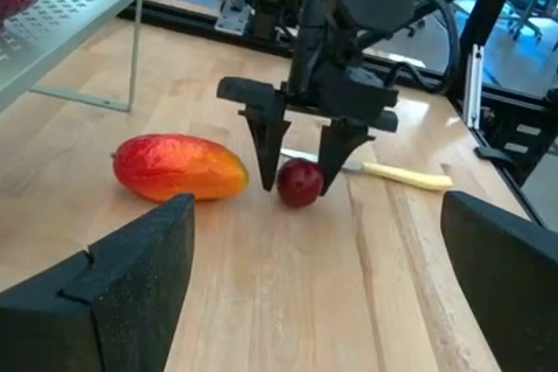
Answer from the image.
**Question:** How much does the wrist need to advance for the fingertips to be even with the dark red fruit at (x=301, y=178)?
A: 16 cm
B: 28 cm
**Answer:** B

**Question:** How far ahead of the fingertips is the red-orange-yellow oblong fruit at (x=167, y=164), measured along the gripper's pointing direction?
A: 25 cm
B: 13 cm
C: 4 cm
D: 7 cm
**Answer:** A

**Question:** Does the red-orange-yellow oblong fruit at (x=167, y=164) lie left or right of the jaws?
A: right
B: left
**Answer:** B

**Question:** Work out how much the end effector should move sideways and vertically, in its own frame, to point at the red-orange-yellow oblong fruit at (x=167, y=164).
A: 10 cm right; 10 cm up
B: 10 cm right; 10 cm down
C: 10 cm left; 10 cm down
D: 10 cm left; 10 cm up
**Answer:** C

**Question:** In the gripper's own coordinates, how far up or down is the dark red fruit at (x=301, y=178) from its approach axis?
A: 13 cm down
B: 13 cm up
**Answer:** A

